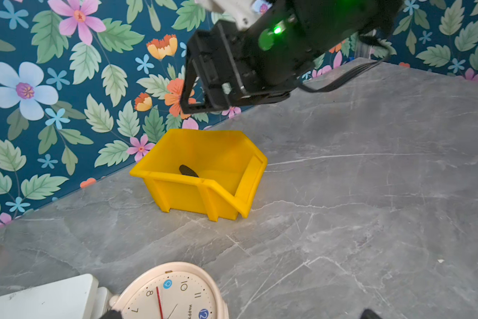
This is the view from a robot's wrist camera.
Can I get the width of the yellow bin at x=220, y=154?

Around 13.5cm, I'd say.

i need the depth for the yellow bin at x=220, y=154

About 43.5cm from the camera.

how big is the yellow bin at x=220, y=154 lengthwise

My estimate is 19.1cm.

